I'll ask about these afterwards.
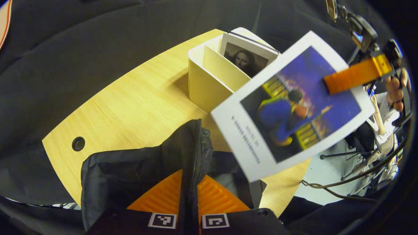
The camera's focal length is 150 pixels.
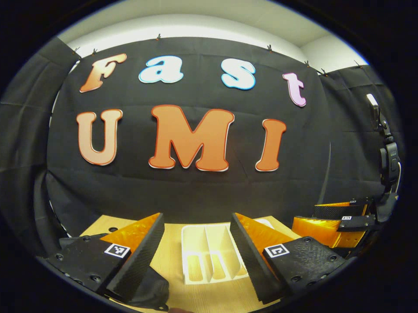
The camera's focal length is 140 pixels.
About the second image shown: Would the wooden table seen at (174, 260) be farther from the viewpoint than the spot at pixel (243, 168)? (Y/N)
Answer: N
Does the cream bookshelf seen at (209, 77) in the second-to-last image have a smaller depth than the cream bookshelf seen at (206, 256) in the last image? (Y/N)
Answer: Y
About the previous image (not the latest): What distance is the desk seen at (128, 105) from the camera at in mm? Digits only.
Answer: 456
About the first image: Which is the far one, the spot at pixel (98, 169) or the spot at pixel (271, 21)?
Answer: spot at pixel (271, 21)
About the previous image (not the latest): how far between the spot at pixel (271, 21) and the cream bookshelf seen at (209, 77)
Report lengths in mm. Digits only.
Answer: 972
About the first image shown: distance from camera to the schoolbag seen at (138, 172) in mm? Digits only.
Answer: 304
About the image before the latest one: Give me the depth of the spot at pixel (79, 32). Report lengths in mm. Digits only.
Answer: 219
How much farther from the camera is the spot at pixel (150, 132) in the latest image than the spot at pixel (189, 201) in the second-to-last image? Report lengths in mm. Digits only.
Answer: 492
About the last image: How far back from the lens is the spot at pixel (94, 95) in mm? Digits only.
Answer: 504
